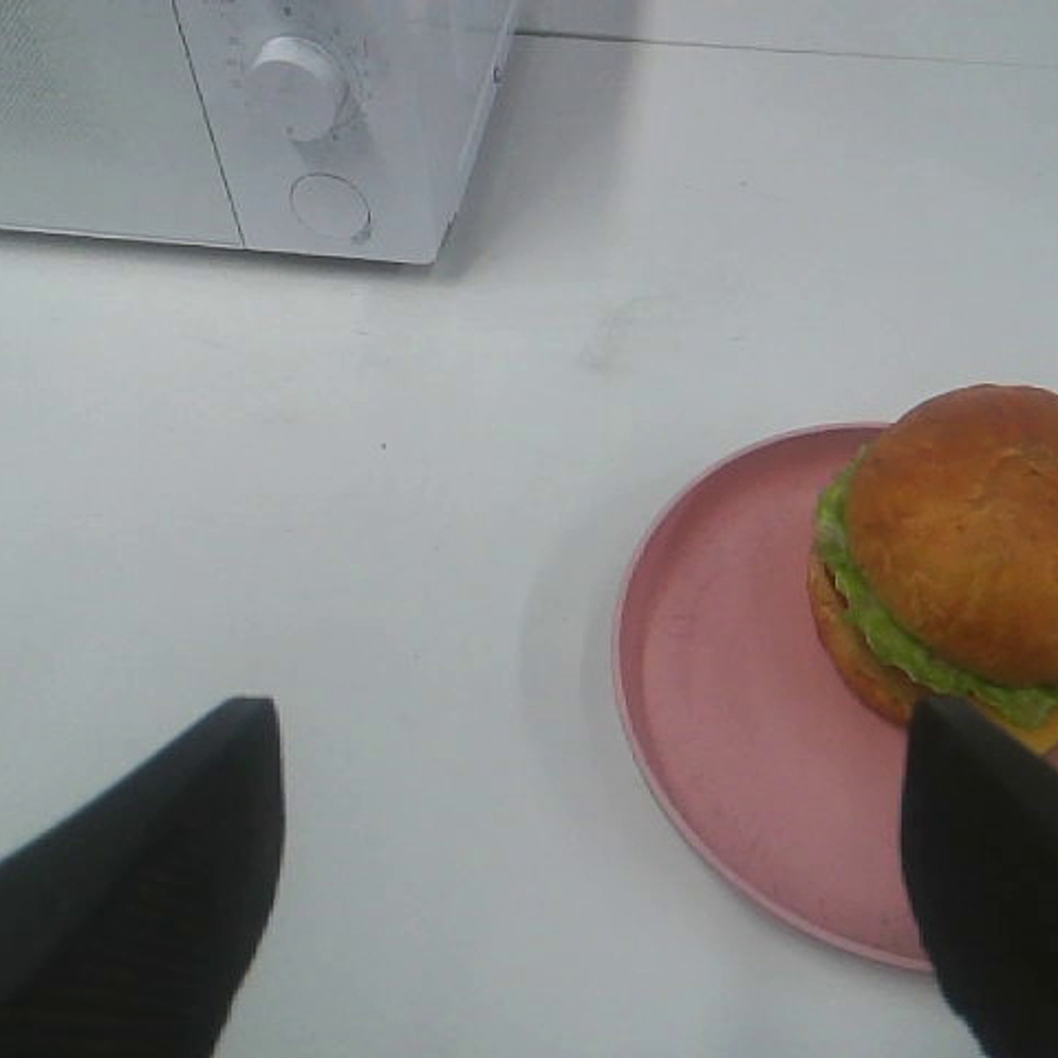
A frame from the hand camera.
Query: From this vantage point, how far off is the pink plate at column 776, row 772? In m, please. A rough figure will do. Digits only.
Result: 0.36
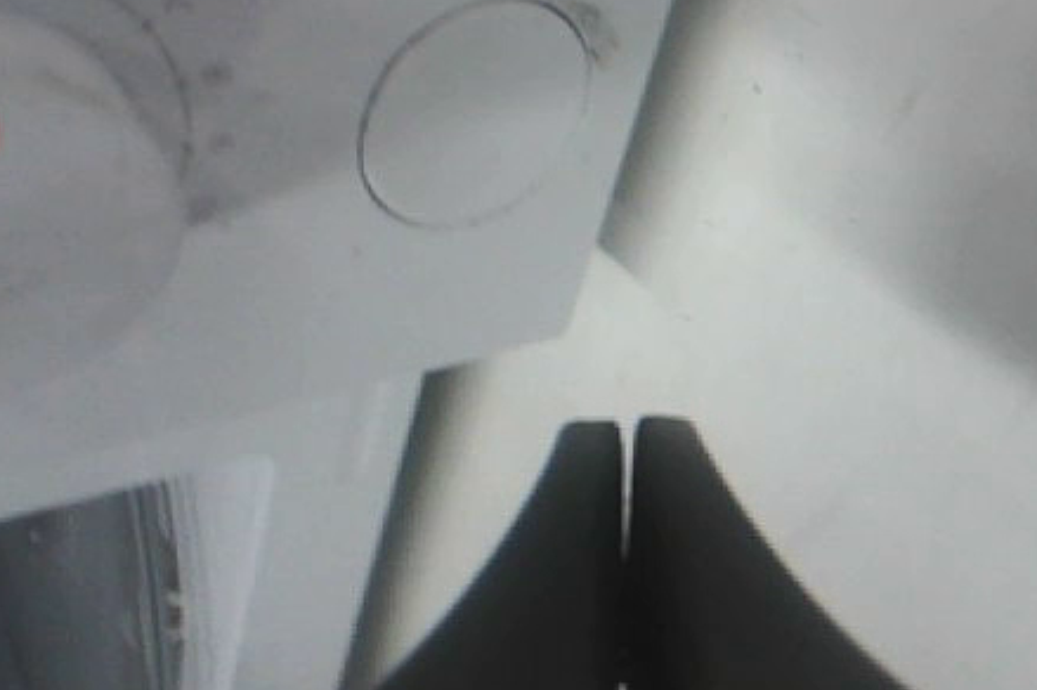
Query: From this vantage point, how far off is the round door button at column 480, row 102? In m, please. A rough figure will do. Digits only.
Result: 0.15
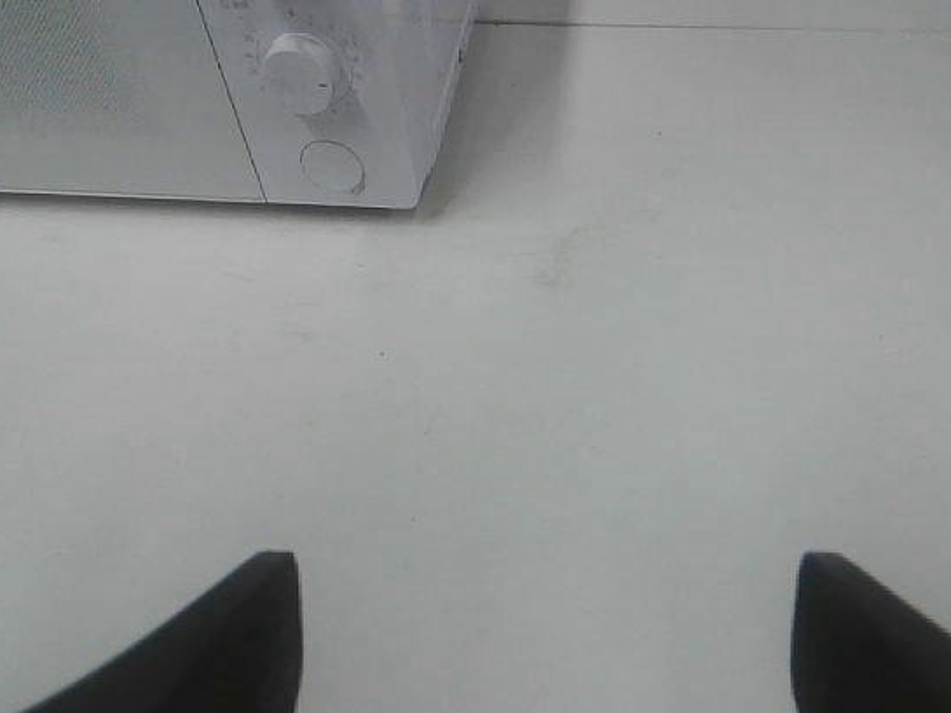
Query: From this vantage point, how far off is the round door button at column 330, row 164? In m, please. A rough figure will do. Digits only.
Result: 0.50
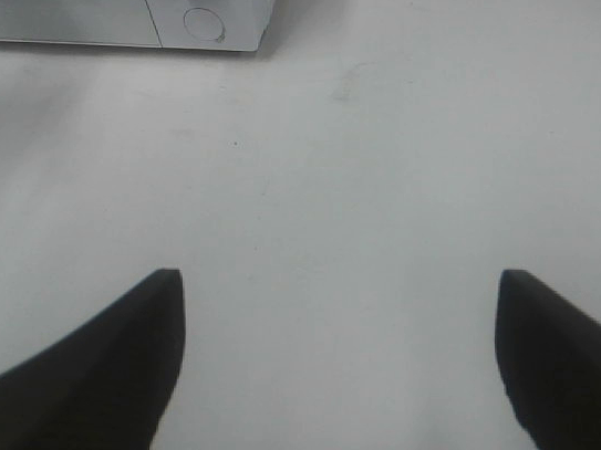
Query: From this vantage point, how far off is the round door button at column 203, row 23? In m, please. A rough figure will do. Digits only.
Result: 0.50
